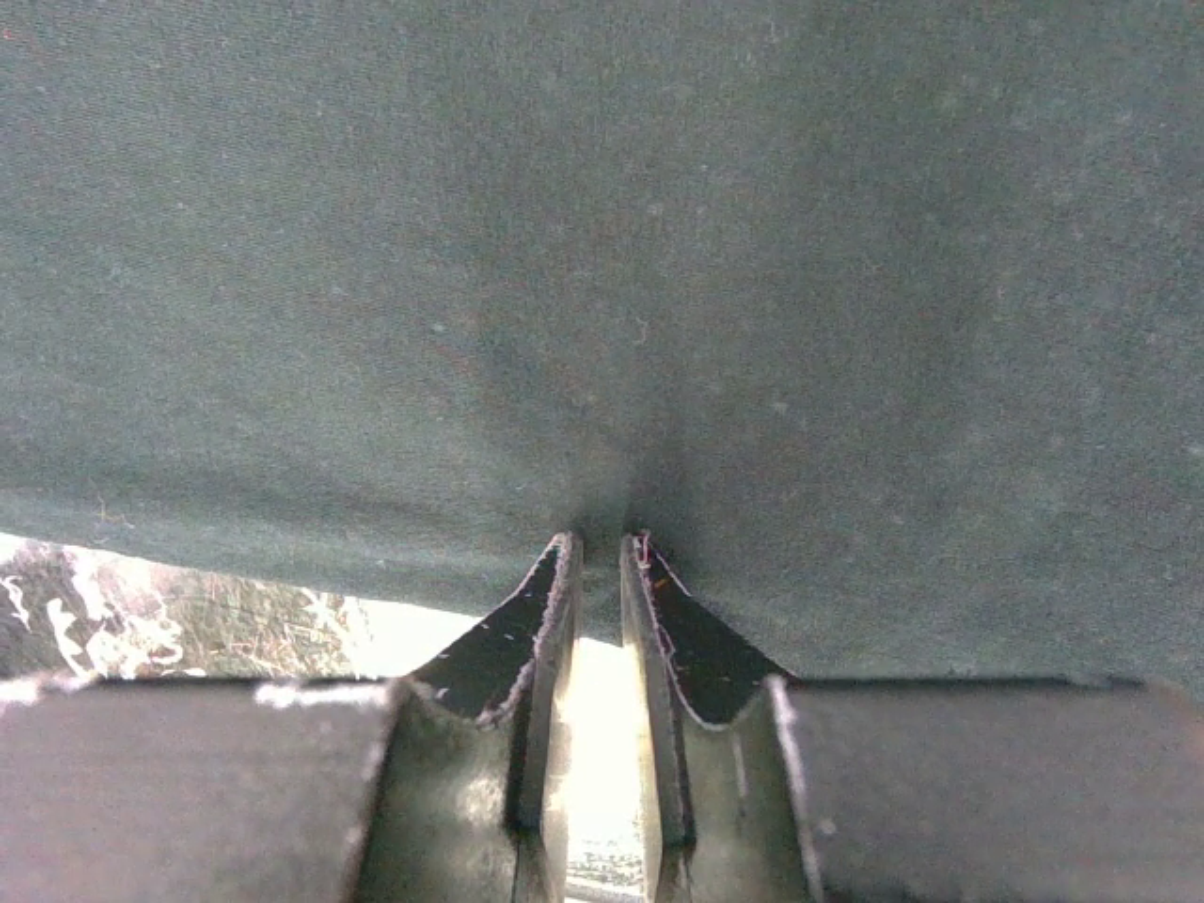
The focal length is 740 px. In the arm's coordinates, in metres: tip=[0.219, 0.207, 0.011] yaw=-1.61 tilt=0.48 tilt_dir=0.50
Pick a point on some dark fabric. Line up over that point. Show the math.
Dark fabric: pixel (390, 292)
Where the gripper would land: (603, 549)
Offset right in the image ≈ -0.038 m
Offset up in the image ≈ 0.053 m
Image right, in the arm's axes = (cos(yaw), sin(yaw)) = (cos(-1.61), sin(-1.61)) = (-0.039, -0.999)
Image up, in the arm's axes = (-sin(yaw), cos(yaw)) = (0.999, -0.039)
Move = offset right × image right + offset up × image up = -0.038 × (-0.039, -0.999) + 0.053 × (0.999, -0.039) = (0.054, 0.036) m
Target = tip + move = (0.219, 0.207) + (0.054, 0.036) = (0.273, 0.243) m
Length of the move = √(0.054² + 0.036²) = 0.065 m
Lined up before moving (within 0.02 m)? 0.065 ≥ 0.02, so no
